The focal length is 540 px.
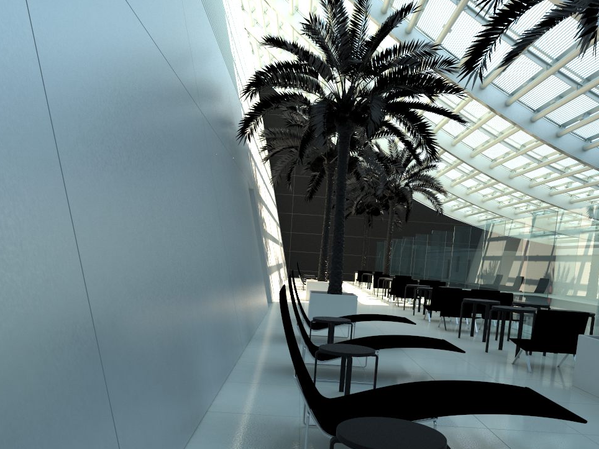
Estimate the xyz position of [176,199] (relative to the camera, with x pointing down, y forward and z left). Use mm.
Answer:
(-211, 4920, 1085)

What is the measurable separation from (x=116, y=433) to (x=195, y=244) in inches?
120

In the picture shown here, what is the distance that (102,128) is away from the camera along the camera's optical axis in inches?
128

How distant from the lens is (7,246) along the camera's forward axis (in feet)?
6.25

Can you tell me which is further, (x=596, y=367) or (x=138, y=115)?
(x=596, y=367)

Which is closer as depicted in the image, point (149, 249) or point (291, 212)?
point (149, 249)

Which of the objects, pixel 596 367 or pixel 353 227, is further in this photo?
pixel 353 227

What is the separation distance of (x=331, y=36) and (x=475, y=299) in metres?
5.65

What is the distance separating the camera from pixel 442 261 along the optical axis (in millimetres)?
19766

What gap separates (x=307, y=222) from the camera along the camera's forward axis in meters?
36.6

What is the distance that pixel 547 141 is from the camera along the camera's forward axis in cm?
1795

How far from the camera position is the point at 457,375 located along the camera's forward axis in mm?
6697

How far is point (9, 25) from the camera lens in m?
2.34

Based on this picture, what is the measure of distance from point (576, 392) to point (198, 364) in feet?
14.7

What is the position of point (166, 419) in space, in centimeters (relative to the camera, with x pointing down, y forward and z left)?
(122, 328, 85)

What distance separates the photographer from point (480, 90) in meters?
18.0

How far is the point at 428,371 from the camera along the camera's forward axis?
683cm

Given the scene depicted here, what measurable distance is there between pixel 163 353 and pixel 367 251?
1316 inches

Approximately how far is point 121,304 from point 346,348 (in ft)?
9.11

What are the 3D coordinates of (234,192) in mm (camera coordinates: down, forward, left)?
(-571, 10196, 1187)

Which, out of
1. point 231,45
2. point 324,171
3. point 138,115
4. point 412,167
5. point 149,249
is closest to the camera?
point 149,249

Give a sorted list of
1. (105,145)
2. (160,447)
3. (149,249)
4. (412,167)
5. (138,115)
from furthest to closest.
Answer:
(412,167)
(138,115)
(149,249)
(105,145)
(160,447)

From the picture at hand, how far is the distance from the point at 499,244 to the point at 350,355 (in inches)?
408
